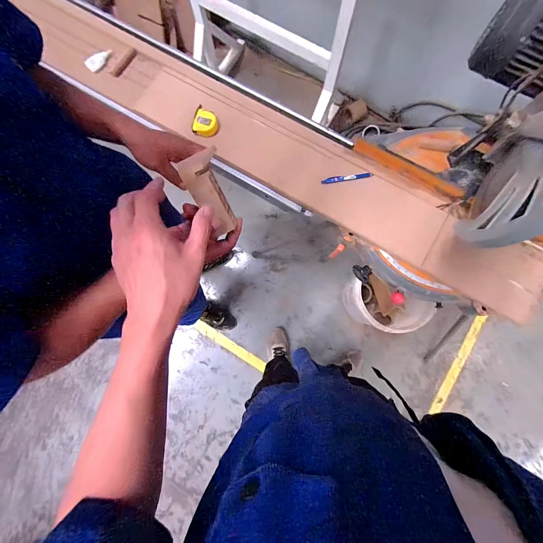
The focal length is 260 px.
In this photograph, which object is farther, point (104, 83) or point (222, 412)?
point (222, 412)

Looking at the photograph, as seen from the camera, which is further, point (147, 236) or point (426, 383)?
point (426, 383)

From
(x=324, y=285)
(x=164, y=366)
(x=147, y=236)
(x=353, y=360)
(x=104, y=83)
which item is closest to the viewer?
(x=147, y=236)

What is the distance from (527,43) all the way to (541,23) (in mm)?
34

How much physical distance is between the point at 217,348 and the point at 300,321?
0.451 meters

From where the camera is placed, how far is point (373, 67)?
56.69 inches

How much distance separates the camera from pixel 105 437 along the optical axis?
25.0 cm

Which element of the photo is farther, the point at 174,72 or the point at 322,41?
the point at 322,41

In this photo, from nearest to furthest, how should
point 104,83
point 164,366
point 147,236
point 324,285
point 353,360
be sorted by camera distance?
point 147,236 < point 164,366 < point 104,83 < point 353,360 < point 324,285

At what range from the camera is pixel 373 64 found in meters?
1.432

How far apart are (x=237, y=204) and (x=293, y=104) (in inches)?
36.67

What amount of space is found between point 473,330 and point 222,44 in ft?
7.000

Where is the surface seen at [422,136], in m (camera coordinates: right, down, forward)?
(0.443, -0.398, 0.768)

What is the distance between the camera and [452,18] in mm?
1122

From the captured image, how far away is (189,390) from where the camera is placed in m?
1.310

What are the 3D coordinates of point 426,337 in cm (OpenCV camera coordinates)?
(77.0, 33.0, 130.4)

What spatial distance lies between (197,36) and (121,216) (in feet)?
5.110

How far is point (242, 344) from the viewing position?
1.352 meters

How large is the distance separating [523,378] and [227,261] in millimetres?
1618

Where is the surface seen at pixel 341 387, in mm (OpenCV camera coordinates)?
(89, 146, 329)

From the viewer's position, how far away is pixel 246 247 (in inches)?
55.41

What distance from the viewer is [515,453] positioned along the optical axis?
1238mm

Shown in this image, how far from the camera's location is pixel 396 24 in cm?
126.5
